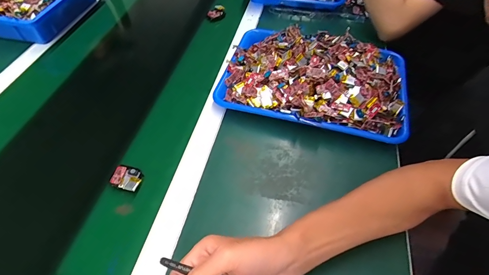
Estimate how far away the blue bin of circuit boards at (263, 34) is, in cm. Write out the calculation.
Edge pixels: (217, 83), (409, 124)
Real span ≈ 36.7 cm
Span in pixels = √((409 - 217)² + (124 - 83)²) = 196 px
Focal length ≈ 310 px
Depth = focal length · real span / span in pixels = 310 · 36.7 / 196 = 58.0 cm
